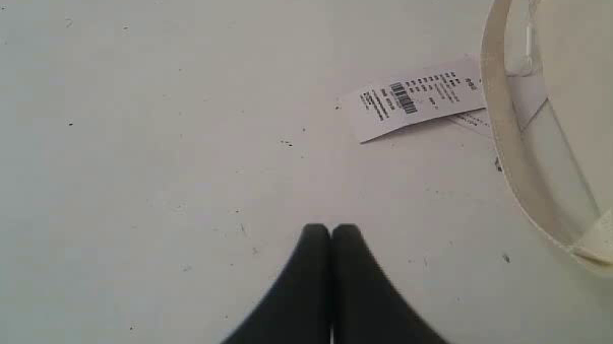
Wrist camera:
> Give me the side offset to the white barcode label @ (443, 89), measured from the fingertips.
Right 3.3 inches.
> Please report the distance between the lens and the white barcode label @ (443, 89).
Approx. 14.1 inches.
